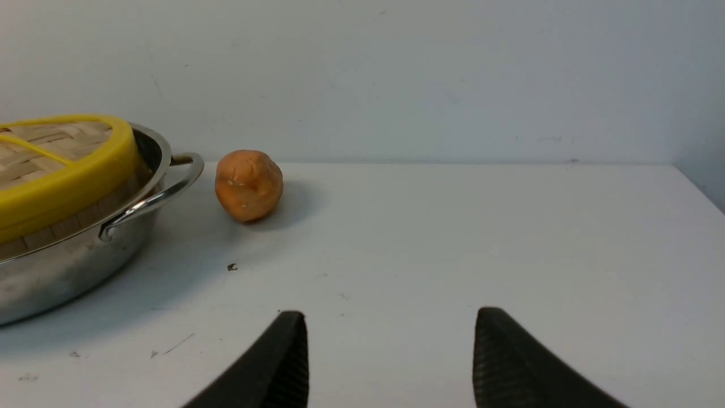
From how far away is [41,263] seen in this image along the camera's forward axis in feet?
1.158

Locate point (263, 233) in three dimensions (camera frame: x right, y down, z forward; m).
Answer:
(-0.106, 0.019, 0.495)

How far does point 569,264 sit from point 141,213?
34.9 cm

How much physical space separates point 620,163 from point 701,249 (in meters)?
0.182

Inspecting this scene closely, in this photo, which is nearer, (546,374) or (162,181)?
(546,374)

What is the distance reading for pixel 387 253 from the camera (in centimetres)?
46.2

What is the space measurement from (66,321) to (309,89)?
13.35 inches

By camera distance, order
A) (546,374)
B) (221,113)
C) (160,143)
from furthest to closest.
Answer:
(221,113)
(160,143)
(546,374)

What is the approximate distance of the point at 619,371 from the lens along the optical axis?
34.0cm

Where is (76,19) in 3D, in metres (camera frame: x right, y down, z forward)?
(-0.323, -0.211, 0.560)

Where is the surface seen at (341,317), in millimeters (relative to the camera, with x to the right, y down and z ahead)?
(-24, 79, 389)

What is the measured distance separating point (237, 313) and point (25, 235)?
0.501ft

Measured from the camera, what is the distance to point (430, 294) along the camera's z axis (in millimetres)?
410

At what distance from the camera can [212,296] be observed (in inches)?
16.27

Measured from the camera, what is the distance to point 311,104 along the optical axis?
599 millimetres

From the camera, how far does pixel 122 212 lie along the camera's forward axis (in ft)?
1.254

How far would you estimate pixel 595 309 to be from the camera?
391 millimetres

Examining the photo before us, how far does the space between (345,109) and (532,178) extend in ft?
0.747

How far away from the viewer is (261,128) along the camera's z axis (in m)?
0.620

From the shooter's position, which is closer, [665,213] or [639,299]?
[639,299]

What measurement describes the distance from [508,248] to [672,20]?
30.0 cm

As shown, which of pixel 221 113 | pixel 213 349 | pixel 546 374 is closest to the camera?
pixel 546 374

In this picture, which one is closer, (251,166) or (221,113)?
(251,166)
